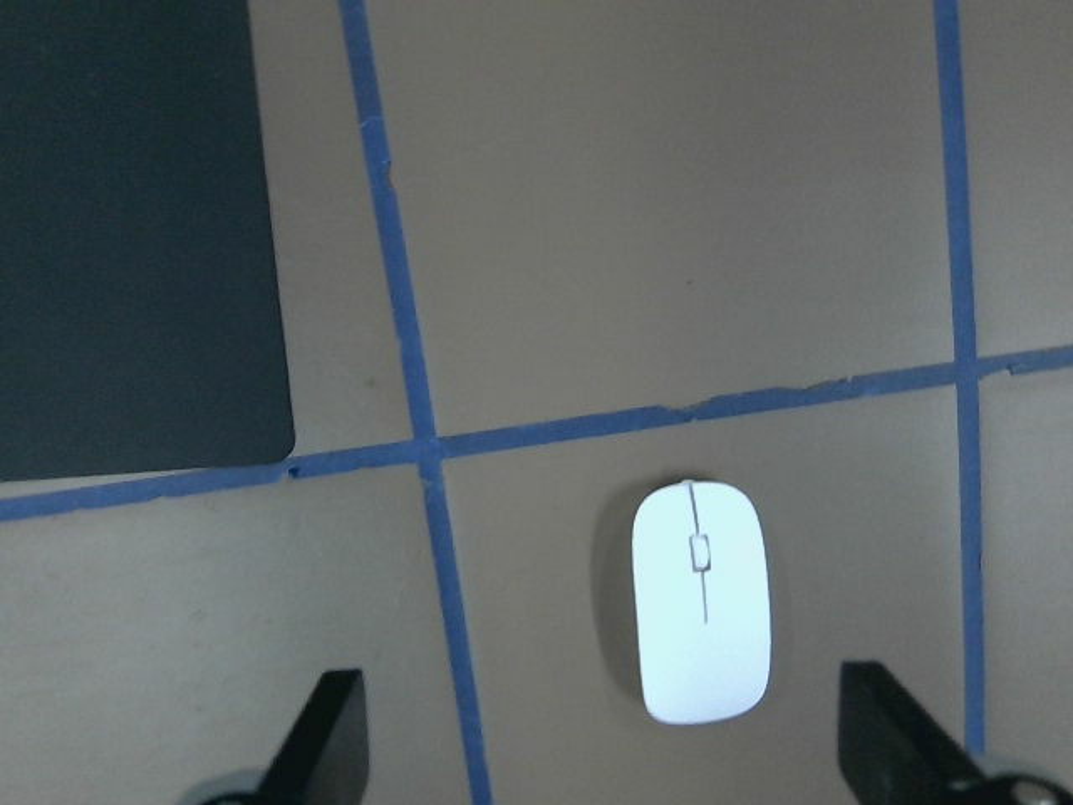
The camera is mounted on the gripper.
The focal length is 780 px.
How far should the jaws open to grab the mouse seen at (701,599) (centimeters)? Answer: 5.6 centimeters
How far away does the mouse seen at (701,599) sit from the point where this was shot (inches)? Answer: 13.0 inches
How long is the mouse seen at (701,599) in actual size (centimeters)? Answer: 11.1 centimeters
